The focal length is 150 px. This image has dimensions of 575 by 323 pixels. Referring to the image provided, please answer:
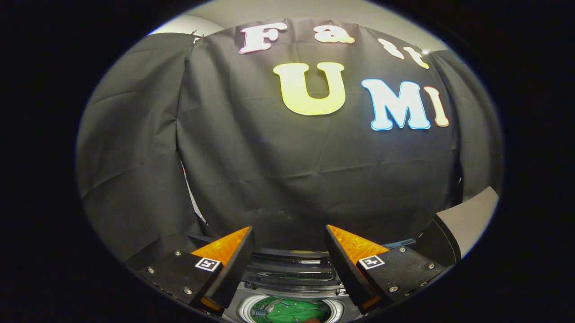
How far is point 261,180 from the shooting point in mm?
622

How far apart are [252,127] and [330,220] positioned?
62.1 cm

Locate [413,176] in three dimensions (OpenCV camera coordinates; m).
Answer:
(0.649, 0.053, 0.583)

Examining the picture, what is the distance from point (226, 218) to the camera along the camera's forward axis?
0.61 m

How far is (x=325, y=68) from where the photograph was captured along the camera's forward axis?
0.53m

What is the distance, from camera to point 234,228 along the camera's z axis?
25.01 inches

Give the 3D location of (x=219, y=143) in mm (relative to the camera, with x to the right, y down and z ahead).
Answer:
(-297, -113, 553)

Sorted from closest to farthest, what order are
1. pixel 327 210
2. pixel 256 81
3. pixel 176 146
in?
pixel 176 146, pixel 256 81, pixel 327 210

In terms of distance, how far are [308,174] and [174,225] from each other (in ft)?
2.15

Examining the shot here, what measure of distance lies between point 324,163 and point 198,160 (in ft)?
1.78

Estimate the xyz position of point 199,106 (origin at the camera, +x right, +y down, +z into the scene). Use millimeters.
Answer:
(-396, -302, 492)

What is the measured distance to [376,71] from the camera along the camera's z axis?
0.49 meters

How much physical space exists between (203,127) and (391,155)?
0.87 m

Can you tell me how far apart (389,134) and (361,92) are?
26.5 cm

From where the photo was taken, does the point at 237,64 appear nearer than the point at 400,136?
Yes

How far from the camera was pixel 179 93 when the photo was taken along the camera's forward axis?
0.45 metres

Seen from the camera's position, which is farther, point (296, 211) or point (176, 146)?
point (296, 211)

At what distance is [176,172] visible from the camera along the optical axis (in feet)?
1.56

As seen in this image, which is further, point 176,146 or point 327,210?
point 327,210

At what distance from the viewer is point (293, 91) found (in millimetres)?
564

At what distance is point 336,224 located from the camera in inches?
26.68

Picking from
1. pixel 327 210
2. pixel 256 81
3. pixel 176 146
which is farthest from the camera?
pixel 327 210

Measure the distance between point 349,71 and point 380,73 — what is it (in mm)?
178
